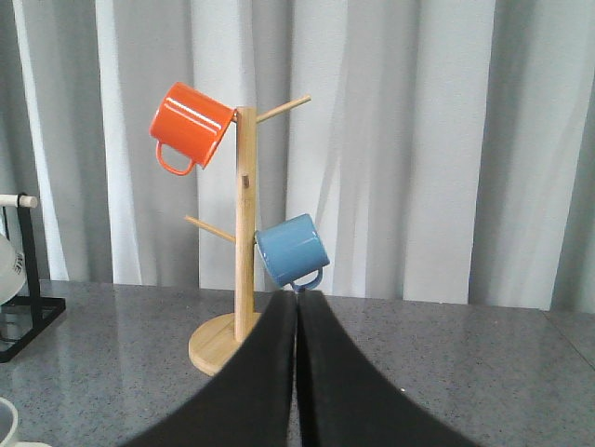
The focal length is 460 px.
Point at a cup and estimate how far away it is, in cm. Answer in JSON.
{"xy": [191, 123], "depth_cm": 45.6}
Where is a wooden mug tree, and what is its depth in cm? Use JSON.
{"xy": [218, 339], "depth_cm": 56.4}
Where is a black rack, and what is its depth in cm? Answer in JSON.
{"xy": [35, 311], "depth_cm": 57.9}
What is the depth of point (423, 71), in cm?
60.1
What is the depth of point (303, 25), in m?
0.586
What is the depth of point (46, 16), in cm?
60.5
